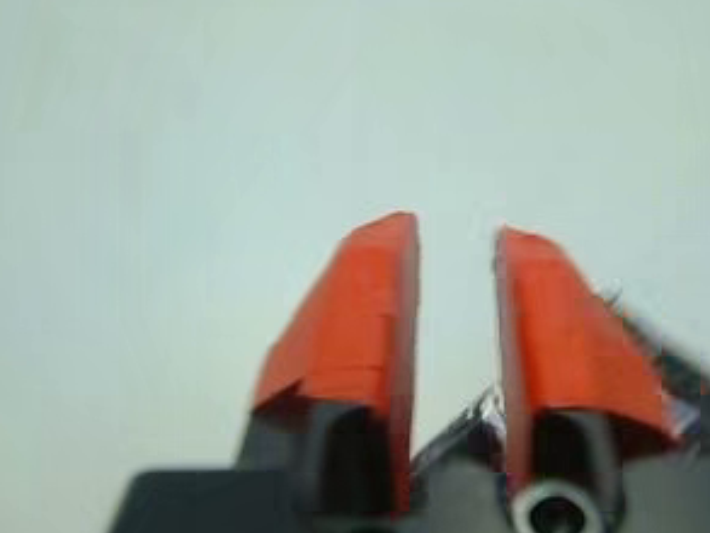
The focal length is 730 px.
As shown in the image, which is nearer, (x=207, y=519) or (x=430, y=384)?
(x=207, y=519)

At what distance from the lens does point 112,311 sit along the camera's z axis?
196mm

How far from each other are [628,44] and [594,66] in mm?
43

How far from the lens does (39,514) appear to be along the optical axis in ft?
0.495

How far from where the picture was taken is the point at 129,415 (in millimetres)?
171

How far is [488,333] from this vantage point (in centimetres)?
20.4

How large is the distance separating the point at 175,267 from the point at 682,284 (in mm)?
159

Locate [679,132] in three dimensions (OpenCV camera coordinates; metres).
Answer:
(0.146, -0.061, 0.316)

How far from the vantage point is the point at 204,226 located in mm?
226

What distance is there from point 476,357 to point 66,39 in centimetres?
20.6

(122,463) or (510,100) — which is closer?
(122,463)

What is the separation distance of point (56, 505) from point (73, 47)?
19.9 centimetres

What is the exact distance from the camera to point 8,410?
0.170 m

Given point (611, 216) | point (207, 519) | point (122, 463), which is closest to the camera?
point (207, 519)

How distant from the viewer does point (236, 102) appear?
0.282 meters

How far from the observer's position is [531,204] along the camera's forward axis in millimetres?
256

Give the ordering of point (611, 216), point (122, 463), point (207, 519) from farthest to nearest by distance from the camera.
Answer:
point (611, 216), point (122, 463), point (207, 519)

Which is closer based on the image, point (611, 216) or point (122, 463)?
point (122, 463)

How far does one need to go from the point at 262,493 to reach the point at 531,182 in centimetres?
22.6

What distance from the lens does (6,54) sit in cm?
28.4

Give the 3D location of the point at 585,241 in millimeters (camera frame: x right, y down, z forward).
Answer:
(79, -9, 243)

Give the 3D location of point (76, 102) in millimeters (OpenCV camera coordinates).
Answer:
(-93, -55, 267)

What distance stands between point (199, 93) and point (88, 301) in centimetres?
11.3
